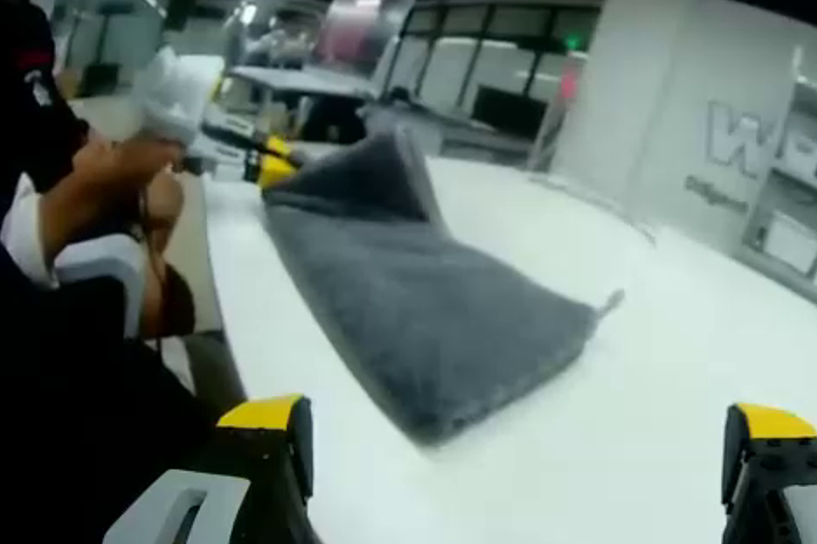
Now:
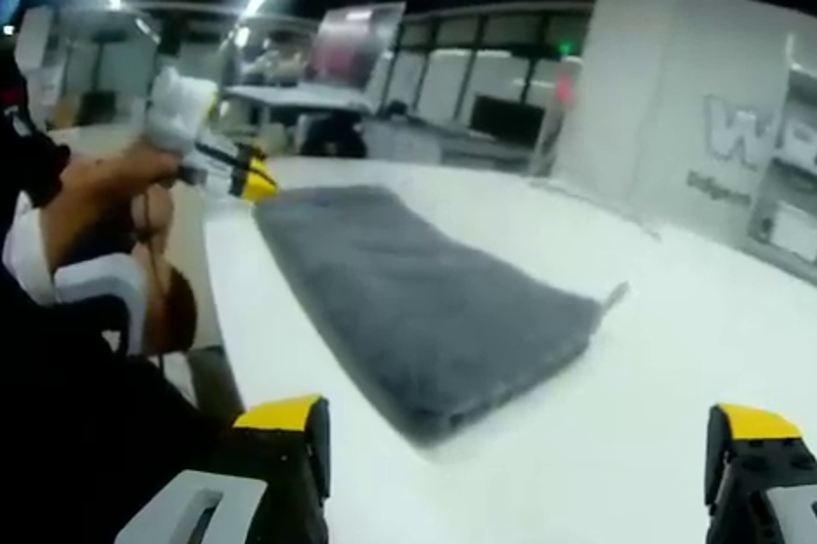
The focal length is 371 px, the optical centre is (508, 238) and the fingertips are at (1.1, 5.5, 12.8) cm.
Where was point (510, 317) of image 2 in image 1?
[512, 322]
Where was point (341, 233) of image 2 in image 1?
[346, 228]
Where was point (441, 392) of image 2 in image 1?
[443, 396]
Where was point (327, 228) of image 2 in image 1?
[333, 221]
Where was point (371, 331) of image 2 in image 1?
[374, 330]
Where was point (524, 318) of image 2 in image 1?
[522, 321]
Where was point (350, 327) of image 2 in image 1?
[354, 326]
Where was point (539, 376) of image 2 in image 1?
[536, 382]
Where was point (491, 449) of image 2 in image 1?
[489, 453]
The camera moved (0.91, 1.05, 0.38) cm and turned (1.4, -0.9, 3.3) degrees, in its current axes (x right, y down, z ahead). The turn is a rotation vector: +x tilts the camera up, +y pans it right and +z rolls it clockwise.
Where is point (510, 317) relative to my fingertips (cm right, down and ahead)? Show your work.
Same point in image 1: (512, 322)
Lens distortion: small
With the camera's turn undone = (512, 322) rotated by (-1.4, 0.9, -3.3) degrees = (523, 331)
Disparity in y = 331 − 317 = 14 px
Pixels from centre = 331 − 238 = 93 px
Depth = (focal length × move down − pixels from centre × move ahead) / disparity = (371 × 1.05 − 93 × 0.38) / 14 = (389.55 − 35.34) / 14 = 354.21 / 14 = 25.3 cm
Right of the camera = (x − centre x) × depth / focal length = (510 − 508) × 25.3 / 371 = 0.1 cm
Down from the camera = (y − centre y) × depth / focal length = (317 − 238) × 25.3 / 371 = 5.4 cm
From the fingertips = (right, down, depth) − fingertips = (0.1, 5.4, 25.3) − (1.1, 5.5, 12.8) = (-1.0, -0.1, 12.5) cm
Between the fingers? no
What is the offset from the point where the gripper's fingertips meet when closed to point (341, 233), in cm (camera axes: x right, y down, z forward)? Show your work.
Same point in image 1: (346, 228)
Lens distortion: small
With the camera's turn undone = (346, 228) rotated by (-1.4, 0.9, -3.3) degrees = (353, 246)
Disparity in y = 246 − 233 = 13 px
Pixels from centre = 246 − 238 = 8 px
Depth = (focal length × move down − pixels from centre × move ahead) / disparity = (371 × 1.05 − 8 × 0.38) / 13 = (389.55 − 3.04) / 13 = 386.51 / 13 = 29.7 cm
Right of the camera ≈ -14.5 cm
Down from the camera ≈ -0.4 cm
From the fingertips = (right, down, depth) − fingertips = (-14.5, -0.4, 29.7) − (1.1, 5.5, 12.8) = (-15.6, -5.9, 16.9) cm
Between the fingers? no
